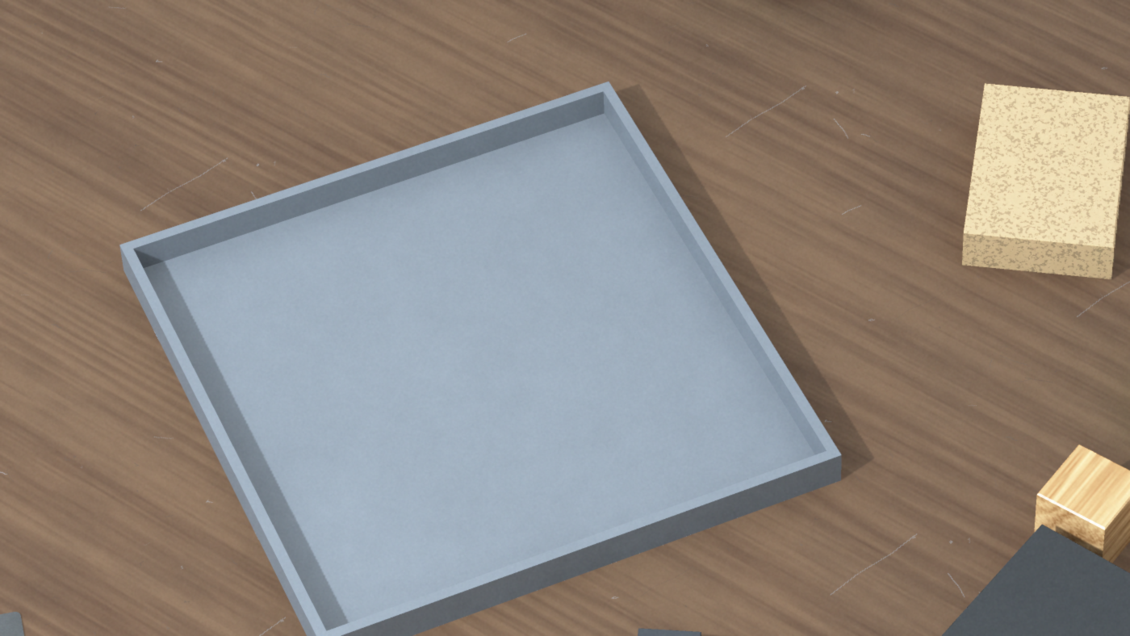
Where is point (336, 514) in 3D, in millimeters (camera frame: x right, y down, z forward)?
(-119, 102, 2362)

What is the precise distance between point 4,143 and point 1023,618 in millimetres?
664

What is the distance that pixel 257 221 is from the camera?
249.2cm

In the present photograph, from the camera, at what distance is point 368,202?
8.228 feet

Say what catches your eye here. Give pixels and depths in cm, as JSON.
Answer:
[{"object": "tray", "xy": [475, 369], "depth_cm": 242.5}]

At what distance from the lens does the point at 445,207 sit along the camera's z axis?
2.503 meters

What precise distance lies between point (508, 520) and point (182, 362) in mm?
200

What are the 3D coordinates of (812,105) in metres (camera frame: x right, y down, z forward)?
(0.139, -0.120, 2.550)

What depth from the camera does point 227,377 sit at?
2427 millimetres

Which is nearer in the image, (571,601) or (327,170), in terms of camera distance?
(571,601)

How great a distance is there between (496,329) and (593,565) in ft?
0.563

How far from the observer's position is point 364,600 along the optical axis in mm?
2324

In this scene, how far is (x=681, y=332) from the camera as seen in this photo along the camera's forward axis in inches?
95.96

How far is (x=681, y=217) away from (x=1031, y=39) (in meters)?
0.252

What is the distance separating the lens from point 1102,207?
8.052 ft

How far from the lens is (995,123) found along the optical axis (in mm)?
2499
